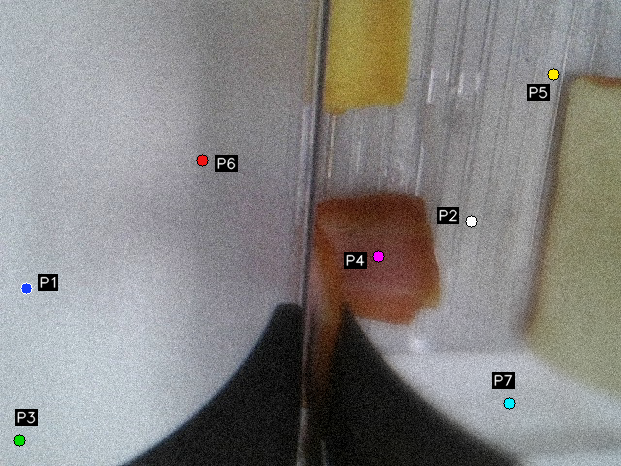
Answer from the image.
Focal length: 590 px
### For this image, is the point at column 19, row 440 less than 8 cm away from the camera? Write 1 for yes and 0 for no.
0

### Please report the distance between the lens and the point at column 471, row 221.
21.0 cm

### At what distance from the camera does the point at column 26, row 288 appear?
17.9 cm

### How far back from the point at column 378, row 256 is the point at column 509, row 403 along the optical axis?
3.2 cm

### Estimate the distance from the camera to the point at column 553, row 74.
20.6 cm

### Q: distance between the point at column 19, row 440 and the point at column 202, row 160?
10.5 cm

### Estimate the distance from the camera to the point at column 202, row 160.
18.3 cm

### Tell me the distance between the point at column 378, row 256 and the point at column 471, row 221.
4.2 cm

